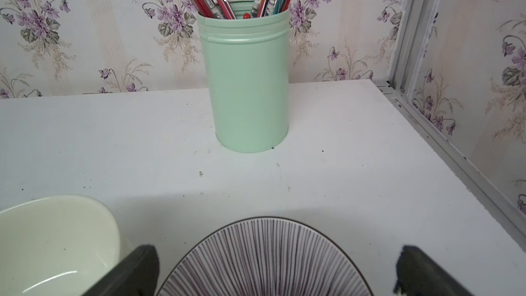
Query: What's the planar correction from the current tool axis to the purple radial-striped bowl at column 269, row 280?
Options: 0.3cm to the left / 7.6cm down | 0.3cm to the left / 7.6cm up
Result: 0.3cm to the left / 7.6cm down
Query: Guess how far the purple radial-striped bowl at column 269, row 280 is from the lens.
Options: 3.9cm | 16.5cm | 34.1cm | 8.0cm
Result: 16.5cm
